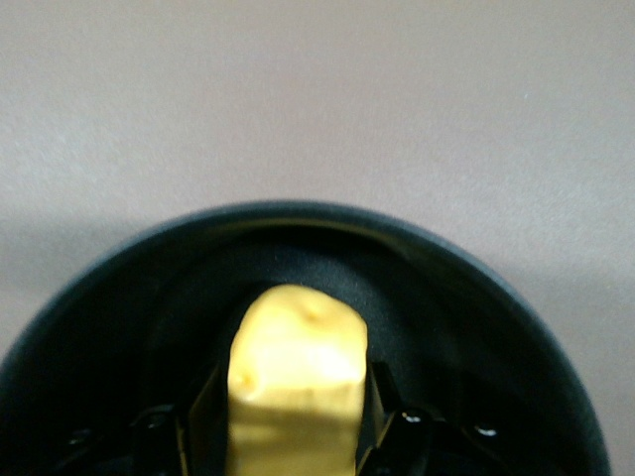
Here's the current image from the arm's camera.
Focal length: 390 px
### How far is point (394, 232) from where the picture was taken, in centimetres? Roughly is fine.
10 centimetres

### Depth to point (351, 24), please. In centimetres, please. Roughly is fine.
18 centimetres

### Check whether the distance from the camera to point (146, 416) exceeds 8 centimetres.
yes

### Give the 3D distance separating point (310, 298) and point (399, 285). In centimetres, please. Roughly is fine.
5 centimetres

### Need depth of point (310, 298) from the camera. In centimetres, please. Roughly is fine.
15 centimetres

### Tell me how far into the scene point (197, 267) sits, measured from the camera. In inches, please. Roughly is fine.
7 inches

